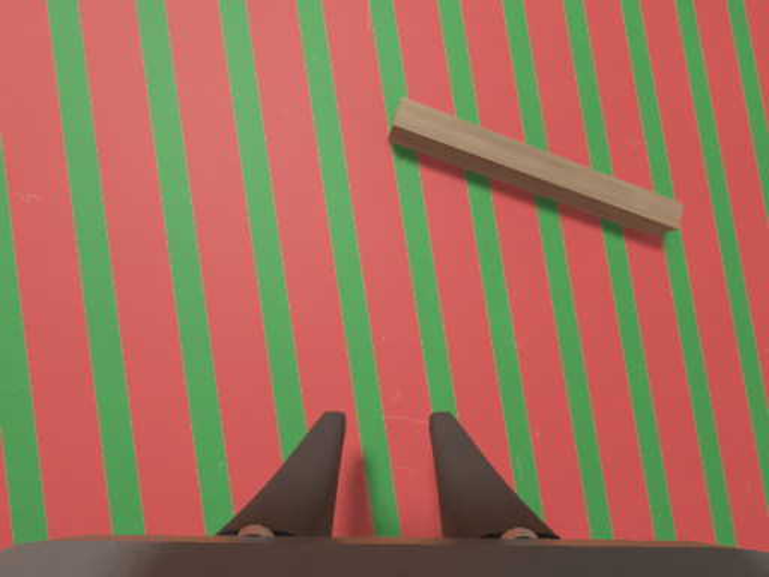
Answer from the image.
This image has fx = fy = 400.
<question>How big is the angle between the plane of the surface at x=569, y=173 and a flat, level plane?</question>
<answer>0°</answer>
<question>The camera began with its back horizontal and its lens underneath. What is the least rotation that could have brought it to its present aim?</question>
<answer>10°</answer>
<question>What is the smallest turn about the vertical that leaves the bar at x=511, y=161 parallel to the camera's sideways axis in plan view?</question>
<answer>16°</answer>
